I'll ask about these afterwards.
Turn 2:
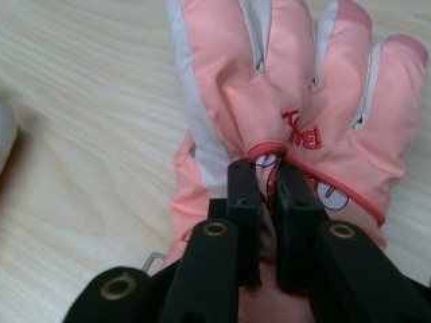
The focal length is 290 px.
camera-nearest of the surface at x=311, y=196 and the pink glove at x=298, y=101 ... surface at x=311, y=196
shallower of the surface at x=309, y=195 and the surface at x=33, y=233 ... surface at x=309, y=195
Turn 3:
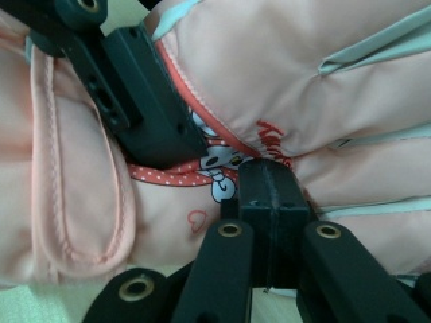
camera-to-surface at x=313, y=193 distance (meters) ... 0.097
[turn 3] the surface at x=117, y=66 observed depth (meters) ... 0.100
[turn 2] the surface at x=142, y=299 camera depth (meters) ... 0.053
